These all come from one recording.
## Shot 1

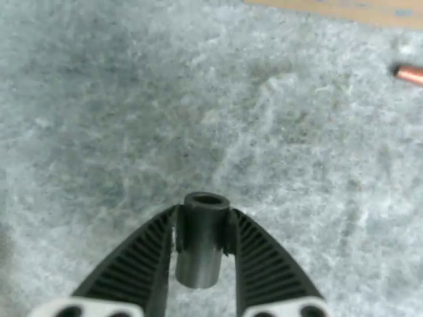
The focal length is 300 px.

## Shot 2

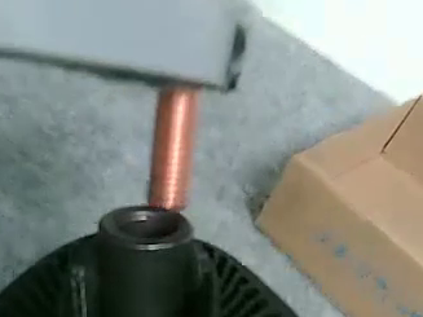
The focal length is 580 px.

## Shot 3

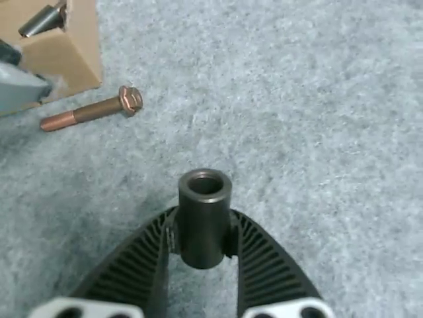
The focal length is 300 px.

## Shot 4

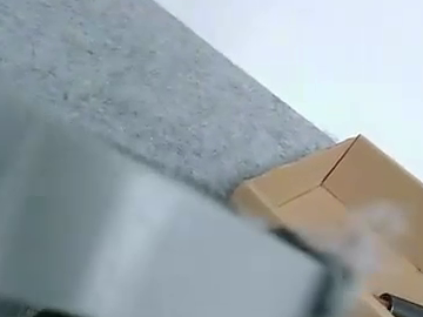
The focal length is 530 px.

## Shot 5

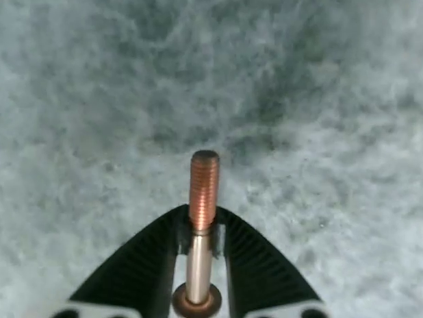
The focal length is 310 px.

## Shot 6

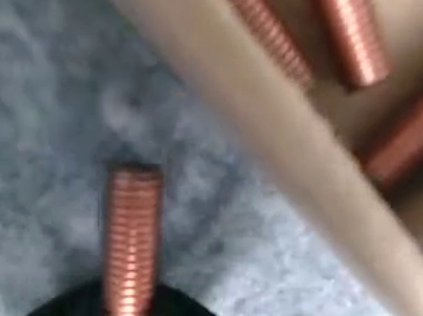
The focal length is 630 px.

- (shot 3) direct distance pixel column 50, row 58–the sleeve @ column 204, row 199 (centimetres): 16.1
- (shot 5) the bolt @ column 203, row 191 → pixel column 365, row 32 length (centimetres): 8.6
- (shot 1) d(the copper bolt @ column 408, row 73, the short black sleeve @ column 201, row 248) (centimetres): 16.9
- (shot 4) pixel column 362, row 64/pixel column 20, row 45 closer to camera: pixel column 20, row 45
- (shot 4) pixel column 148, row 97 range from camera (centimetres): 41.4
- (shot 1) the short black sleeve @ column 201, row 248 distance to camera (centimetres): 12.0
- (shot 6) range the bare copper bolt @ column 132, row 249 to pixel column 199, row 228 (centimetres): 2.4
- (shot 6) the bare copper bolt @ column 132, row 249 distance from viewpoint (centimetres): 11.5
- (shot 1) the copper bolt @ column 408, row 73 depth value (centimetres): 18.8
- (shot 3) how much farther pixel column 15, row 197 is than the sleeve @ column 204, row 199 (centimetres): 9.1
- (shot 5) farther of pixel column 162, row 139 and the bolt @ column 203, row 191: pixel column 162, row 139
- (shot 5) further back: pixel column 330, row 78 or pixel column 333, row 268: pixel column 333, row 268
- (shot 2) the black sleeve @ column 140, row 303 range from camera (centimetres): 11.1
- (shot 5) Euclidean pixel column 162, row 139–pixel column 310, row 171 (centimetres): 6.6
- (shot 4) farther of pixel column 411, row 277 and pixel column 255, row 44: pixel column 255, row 44
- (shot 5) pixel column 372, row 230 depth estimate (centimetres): 14.5
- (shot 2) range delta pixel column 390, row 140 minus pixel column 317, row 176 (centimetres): 12.7
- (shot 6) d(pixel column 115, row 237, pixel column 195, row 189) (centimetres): 2.3
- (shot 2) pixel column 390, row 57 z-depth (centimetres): 48.4
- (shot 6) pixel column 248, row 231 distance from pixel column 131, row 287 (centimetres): 3.4
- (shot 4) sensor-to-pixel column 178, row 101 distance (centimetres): 43.0
